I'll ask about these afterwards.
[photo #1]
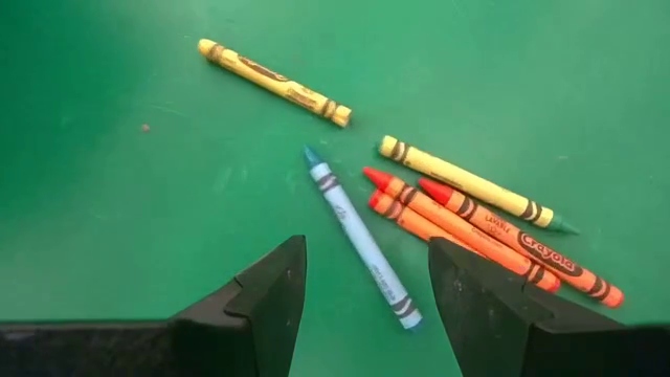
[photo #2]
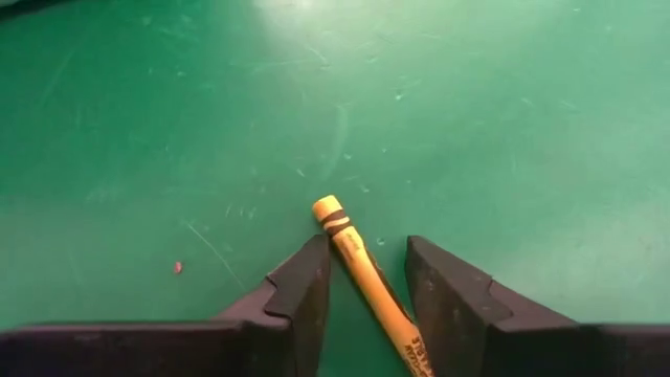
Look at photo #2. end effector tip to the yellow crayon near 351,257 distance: 1.3 centimetres
